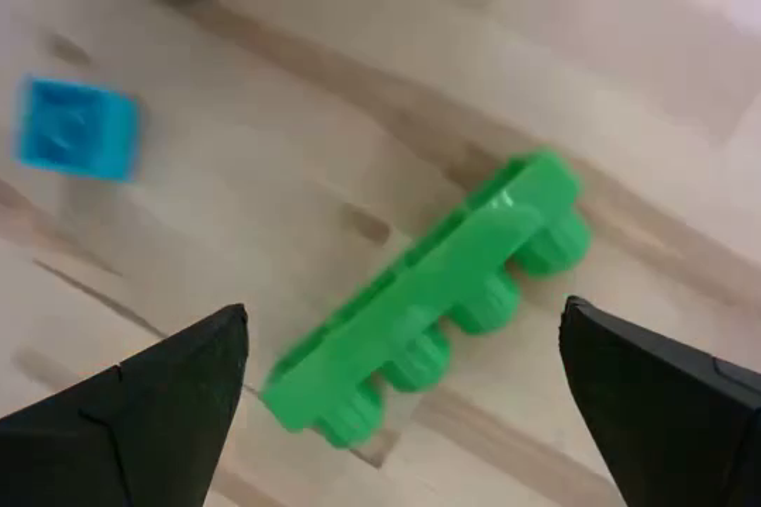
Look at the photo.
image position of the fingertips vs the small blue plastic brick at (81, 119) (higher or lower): lower
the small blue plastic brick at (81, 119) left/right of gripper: left
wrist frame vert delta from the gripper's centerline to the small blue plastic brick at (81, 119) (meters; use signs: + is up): +0.042
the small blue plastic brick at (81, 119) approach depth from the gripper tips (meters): 0.081
